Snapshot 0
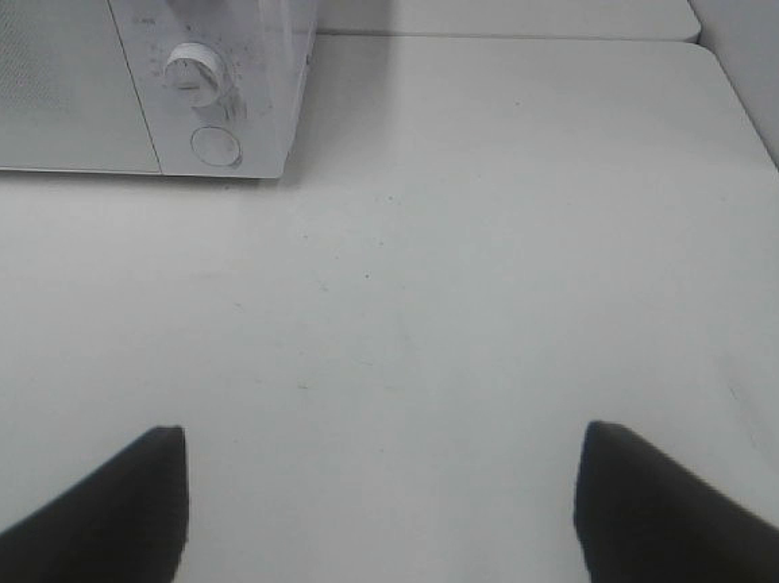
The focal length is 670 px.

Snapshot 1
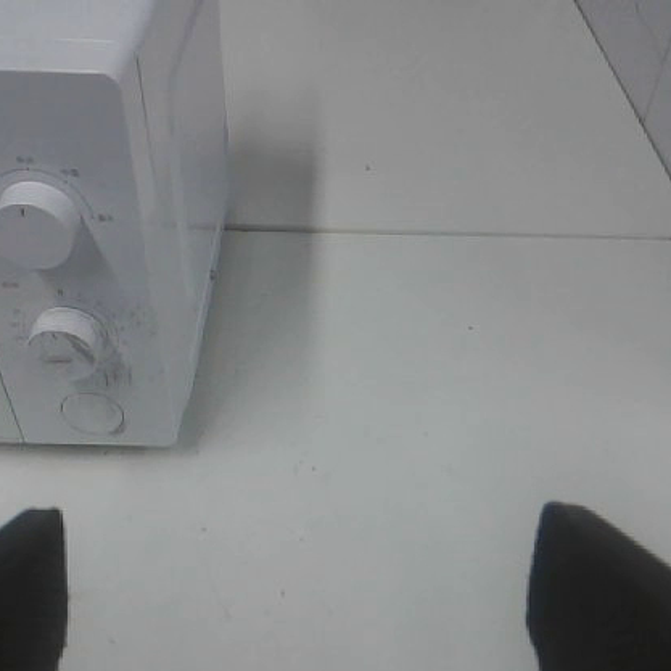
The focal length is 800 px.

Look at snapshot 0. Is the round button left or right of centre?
Left.
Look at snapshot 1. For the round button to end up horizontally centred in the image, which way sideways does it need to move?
Right.
